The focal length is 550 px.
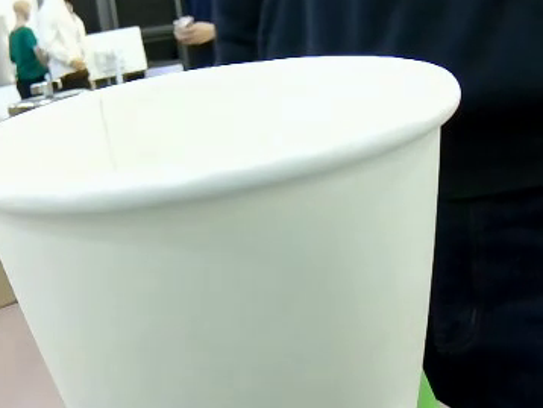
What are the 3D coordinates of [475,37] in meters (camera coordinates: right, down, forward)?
(0.118, -0.097, 0.295)

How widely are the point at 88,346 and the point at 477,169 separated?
0.970 ft

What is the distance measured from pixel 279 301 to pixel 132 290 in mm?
18

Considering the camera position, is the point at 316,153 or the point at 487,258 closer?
the point at 316,153

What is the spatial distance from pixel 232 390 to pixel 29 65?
4.456 meters

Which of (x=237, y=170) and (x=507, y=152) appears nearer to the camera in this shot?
(x=237, y=170)

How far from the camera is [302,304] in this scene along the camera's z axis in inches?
2.69

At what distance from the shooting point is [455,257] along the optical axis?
1.172ft

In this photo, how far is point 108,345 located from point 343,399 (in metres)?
0.035

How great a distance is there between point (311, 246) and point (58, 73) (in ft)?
13.664

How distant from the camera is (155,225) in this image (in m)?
0.061

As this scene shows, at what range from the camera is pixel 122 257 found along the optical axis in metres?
0.063

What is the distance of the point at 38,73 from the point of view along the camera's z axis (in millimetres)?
3958

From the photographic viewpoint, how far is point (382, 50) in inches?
12.85

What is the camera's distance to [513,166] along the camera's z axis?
0.311 metres

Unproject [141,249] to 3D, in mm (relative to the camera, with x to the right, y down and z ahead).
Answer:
(-15, 5, 62)

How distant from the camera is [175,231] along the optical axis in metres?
0.061

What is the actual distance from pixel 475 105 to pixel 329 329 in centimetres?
26.5

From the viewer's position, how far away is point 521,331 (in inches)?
13.34

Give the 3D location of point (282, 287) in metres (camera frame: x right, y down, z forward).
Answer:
(0.001, 0.010, 0.066)

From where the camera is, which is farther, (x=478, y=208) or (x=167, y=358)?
(x=478, y=208)
